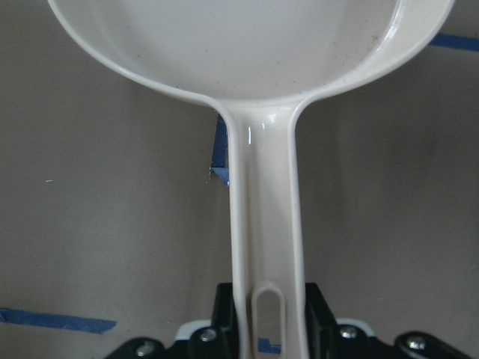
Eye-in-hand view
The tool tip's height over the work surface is 108 millimeters.
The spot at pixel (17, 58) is 0 millimeters above the work surface.
